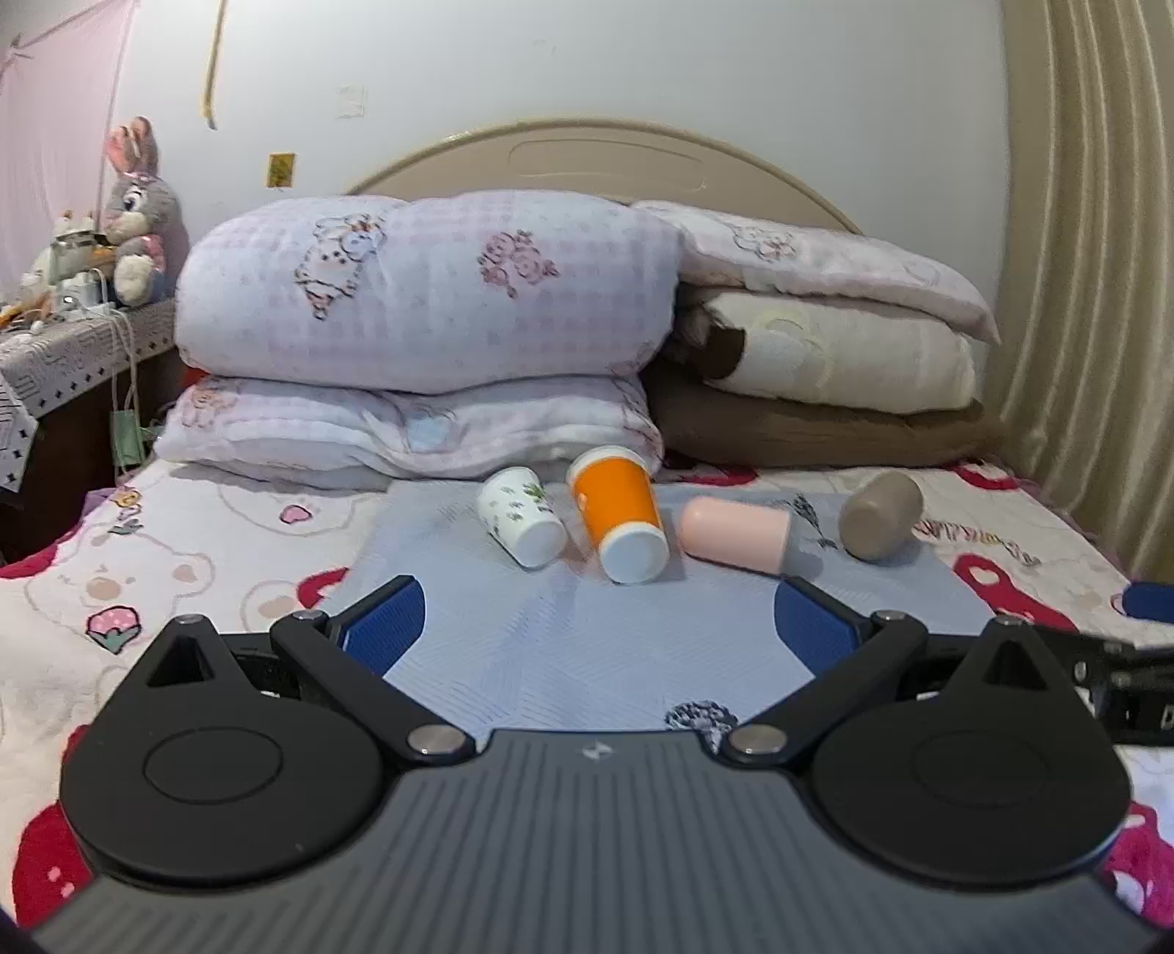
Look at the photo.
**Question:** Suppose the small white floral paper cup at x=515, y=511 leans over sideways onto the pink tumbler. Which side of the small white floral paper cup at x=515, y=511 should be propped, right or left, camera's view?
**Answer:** Right.

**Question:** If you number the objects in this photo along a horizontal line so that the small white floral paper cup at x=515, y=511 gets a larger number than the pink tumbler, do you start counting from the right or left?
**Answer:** Right.

